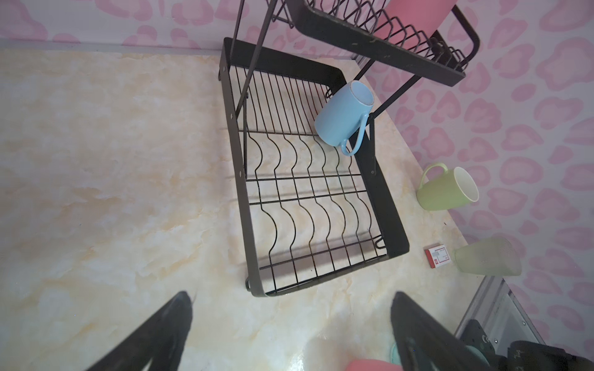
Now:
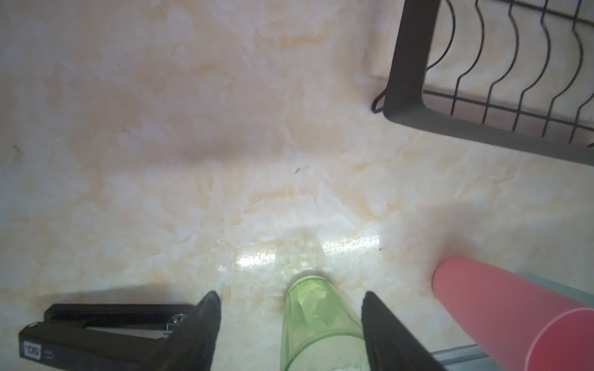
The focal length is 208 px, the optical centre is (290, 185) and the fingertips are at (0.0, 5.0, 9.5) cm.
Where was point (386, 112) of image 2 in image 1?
[253, 293]
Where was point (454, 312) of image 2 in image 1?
out of view
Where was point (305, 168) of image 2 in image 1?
[207, 366]
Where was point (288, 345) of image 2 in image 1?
out of view
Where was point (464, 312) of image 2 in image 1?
out of view
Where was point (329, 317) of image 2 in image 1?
out of view
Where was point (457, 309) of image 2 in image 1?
out of view
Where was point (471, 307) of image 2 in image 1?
out of view
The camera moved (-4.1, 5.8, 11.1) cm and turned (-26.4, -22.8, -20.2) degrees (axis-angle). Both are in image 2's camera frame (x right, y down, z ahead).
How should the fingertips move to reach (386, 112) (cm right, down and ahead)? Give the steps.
In image 1: (253, 293)
Lens distortion: small, but non-square pixels can throw off triangulation
Depth by eye: about 18.8 cm
Right of the camera: about 8.7 cm
Down from the camera: about -6.2 cm
Offset = (right, down, depth) - fingertips = (8.7, -6.2, 18.8) - (0.0, 5.0, 9.5) = (8.7, -11.2, 9.3) cm
Would the fingertips close on that exact spot? no
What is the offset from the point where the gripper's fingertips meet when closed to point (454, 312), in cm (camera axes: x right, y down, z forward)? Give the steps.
In image 1: out of view, so can't triangulate
Depth by eye: about 22.0 cm
Right of the camera: about 17.5 cm
Down from the camera: about 12.7 cm
Offset = (right, down, depth) - fingertips = (17.5, 12.7, 22.0) - (0.0, 5.0, 9.5) = (17.5, 7.7, 12.5) cm
Would the fingertips close on that exact spot? no
